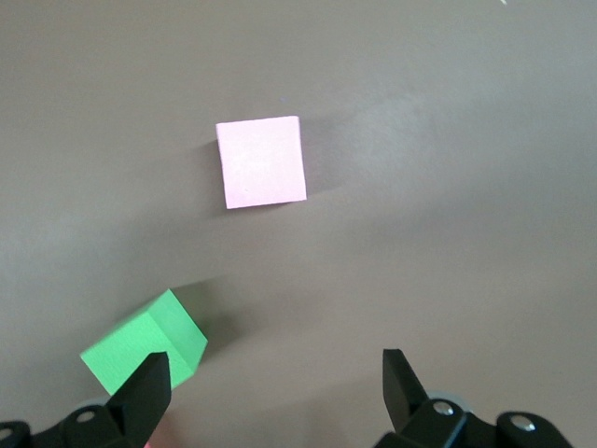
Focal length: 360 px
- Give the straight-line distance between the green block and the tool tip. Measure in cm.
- Roughly 15.1 centimetres.
